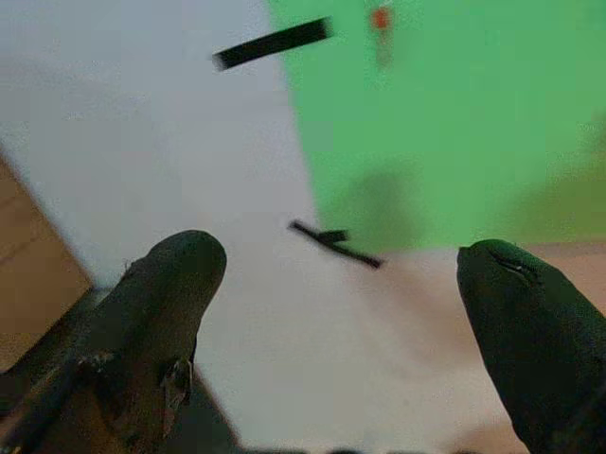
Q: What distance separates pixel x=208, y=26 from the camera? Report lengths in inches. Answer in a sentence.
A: From the viewpoint of this photo, pixel x=208, y=26 is 13.9 in away.
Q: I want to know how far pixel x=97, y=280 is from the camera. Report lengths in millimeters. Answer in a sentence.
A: The depth of pixel x=97, y=280 is 601 mm.
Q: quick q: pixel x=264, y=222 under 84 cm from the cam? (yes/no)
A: Yes
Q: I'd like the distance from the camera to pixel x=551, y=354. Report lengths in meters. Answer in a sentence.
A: From where the picture was taken, pixel x=551, y=354 is about 0.066 m away.
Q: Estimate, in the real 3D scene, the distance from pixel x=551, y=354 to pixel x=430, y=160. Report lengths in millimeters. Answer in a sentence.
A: Between pixel x=551, y=354 and pixel x=430, y=160, the distance is 344 mm.
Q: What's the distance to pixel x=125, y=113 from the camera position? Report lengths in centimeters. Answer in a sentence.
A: The depth of pixel x=125, y=113 is 42.1 cm.
